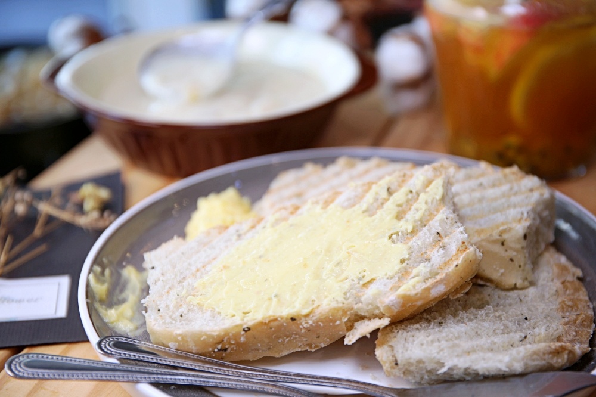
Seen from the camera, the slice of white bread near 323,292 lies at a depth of 300 millimeters.
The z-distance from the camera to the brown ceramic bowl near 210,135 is 402 millimeters.
